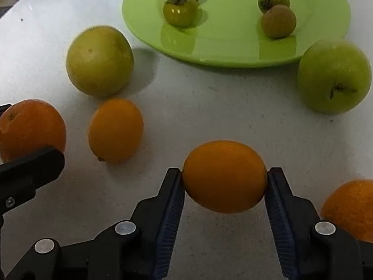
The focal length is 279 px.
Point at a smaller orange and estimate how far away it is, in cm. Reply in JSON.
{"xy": [225, 174], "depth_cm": 10.5}
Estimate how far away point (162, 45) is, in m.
0.202
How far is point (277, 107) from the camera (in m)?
0.188
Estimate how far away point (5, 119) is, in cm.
10.8
